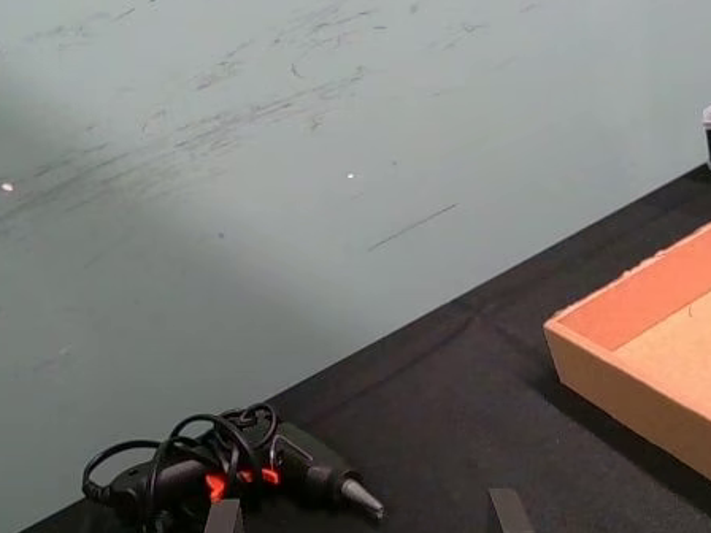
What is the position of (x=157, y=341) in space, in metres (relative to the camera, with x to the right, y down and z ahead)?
(-0.216, 0.083, 0.679)

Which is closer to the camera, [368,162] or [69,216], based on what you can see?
[69,216]

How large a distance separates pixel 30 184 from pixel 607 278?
51.8 centimetres

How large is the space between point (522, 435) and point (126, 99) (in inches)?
19.04

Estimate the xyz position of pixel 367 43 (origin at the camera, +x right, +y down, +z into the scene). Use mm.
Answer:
(12, -234, 658)

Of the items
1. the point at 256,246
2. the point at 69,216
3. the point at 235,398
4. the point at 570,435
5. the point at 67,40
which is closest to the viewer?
the point at 570,435

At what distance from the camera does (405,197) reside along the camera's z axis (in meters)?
0.72

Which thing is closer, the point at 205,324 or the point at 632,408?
the point at 632,408

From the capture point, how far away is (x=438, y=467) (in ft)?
1.05

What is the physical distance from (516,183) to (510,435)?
1.634 feet

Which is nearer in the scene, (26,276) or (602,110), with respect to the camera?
(26,276)

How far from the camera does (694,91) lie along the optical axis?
814mm

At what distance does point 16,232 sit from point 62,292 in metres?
0.07

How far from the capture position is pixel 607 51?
0.75m

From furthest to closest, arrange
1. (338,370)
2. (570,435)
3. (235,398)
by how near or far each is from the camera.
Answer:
(235,398) → (338,370) → (570,435)

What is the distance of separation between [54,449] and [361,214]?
42.9cm

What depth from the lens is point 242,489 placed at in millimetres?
329

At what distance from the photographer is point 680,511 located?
0.25 metres

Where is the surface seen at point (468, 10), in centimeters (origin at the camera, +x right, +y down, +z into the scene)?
(12.4, -27.9, 68.4)

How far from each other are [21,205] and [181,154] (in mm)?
161

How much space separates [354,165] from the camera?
0.69 meters

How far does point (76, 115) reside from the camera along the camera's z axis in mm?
589

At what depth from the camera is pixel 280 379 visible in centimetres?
74.2
